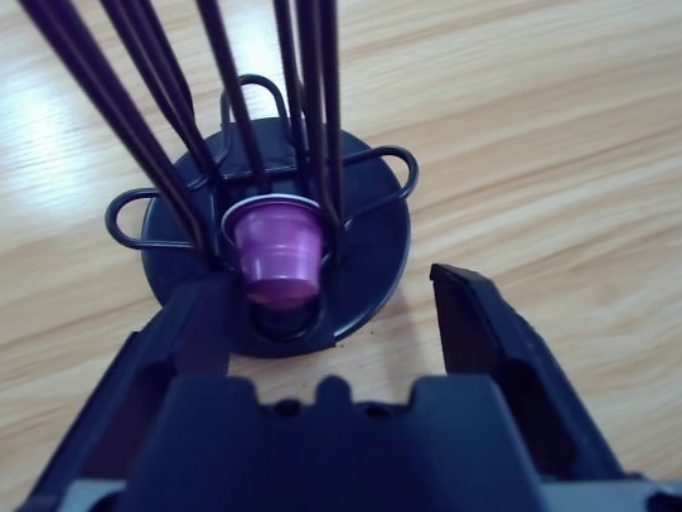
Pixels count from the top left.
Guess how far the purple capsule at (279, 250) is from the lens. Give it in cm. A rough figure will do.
11 centimetres
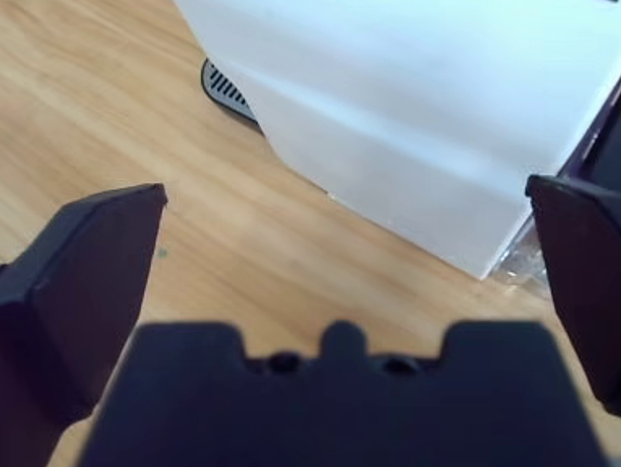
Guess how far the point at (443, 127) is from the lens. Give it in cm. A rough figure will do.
18 centimetres
